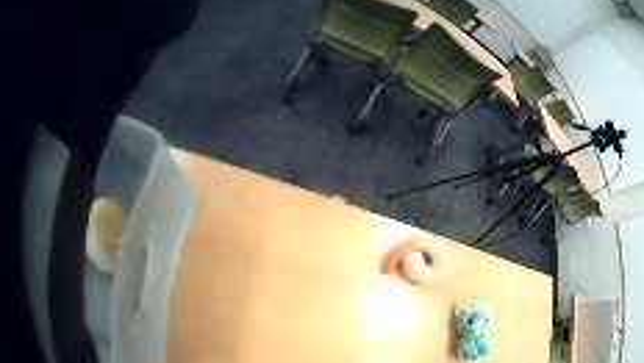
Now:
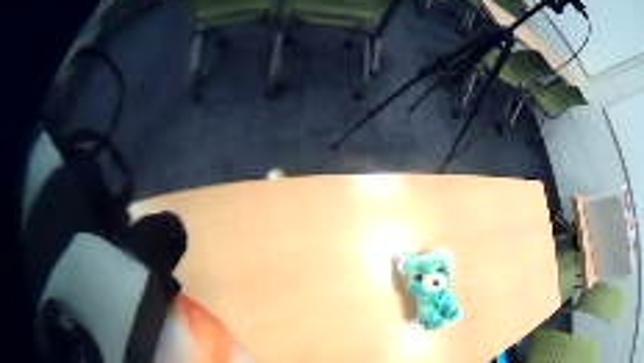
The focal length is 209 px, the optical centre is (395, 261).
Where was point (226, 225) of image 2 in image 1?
[353, 236]
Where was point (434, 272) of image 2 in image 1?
[483, 320]
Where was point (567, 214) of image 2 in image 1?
[563, 310]
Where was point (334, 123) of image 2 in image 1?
[395, 177]
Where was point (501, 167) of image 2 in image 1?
[517, 257]
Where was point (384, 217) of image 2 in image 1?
[453, 273]
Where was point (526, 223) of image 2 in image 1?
[536, 306]
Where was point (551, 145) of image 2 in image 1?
[561, 247]
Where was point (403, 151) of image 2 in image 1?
[442, 220]
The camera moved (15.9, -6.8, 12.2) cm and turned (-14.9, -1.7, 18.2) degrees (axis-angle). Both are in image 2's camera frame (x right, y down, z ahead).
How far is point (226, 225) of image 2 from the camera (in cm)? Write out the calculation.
Same point in image 1: (353, 236)
Lens distortion: too large to triangulate
Estimated depth ≈ 25.9 cm
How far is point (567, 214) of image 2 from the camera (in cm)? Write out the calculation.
Same point in image 1: (563, 310)
Lens distortion: too large to triangulate
Estimated depth ≈ 194.4 cm
